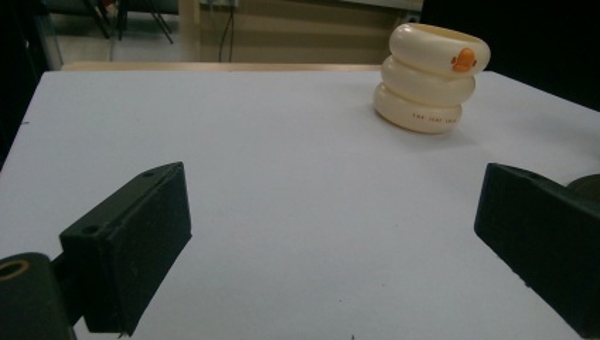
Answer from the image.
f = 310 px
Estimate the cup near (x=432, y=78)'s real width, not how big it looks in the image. 98 millimeters
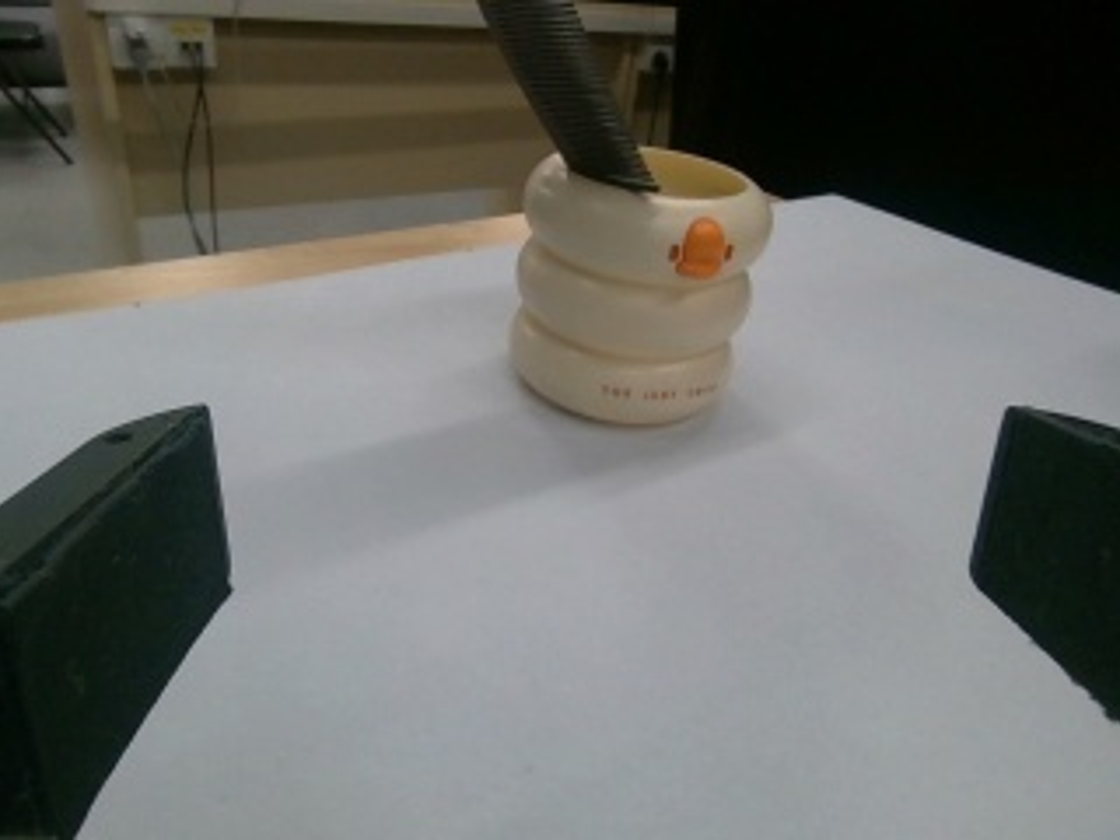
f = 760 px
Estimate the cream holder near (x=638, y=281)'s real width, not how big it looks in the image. 95 millimeters
